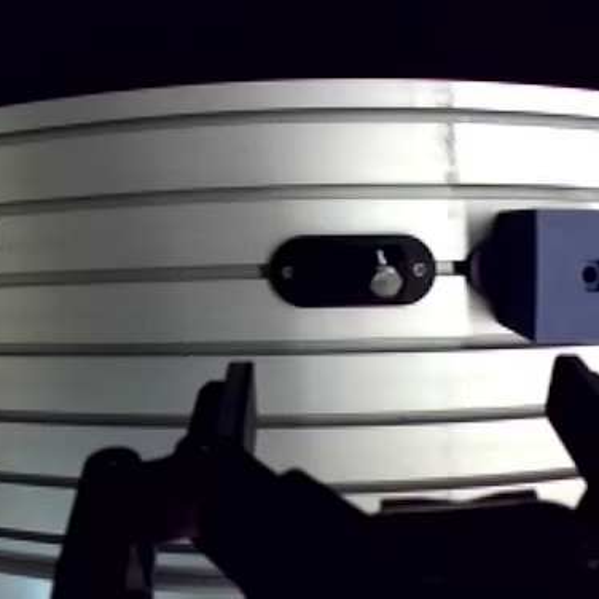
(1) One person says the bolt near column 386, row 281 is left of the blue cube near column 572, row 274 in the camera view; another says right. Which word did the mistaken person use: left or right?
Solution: right
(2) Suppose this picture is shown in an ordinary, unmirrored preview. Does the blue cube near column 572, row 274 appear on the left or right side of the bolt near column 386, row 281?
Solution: right
